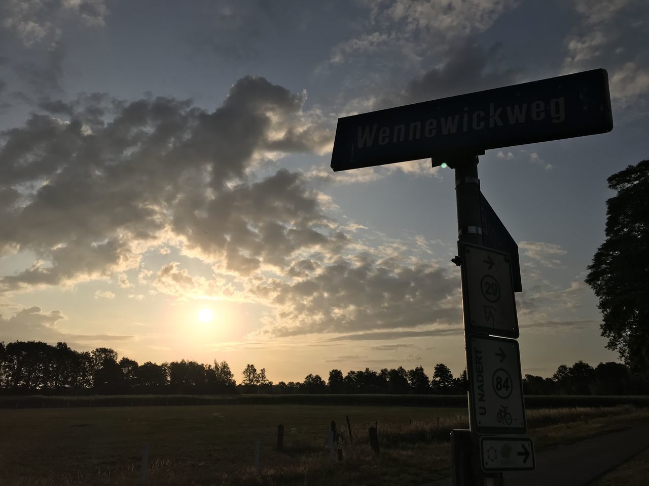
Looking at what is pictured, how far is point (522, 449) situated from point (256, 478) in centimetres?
1322

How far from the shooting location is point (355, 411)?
7481 cm

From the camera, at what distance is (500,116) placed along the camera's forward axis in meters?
3.26

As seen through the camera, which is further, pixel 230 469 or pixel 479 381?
pixel 230 469

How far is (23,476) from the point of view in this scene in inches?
745

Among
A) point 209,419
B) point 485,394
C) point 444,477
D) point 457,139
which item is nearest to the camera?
point 485,394

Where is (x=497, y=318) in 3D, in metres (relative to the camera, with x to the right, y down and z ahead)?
(0.94, 0.41, 2.55)

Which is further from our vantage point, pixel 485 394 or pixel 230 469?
pixel 230 469

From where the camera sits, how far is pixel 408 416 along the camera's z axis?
61.2m

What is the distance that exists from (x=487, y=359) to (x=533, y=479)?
40.8 feet

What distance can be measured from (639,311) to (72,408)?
263 feet

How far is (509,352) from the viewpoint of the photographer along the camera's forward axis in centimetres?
252

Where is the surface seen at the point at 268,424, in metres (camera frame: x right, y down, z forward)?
(-5.70, 18.51, 47.91)

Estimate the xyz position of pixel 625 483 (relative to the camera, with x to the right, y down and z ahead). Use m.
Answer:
(7.44, 5.96, 11.63)

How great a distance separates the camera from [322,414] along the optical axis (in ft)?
210

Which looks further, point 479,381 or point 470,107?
point 470,107

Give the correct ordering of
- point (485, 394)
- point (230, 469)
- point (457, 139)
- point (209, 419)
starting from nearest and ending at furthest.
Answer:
point (485, 394)
point (457, 139)
point (230, 469)
point (209, 419)

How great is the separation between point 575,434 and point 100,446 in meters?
28.1

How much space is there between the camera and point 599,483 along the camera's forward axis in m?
11.9

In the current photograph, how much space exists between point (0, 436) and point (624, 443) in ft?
136

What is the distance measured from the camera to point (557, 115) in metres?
3.13

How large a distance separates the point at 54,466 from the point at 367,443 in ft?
48.8

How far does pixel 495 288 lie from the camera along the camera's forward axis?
2.63 meters
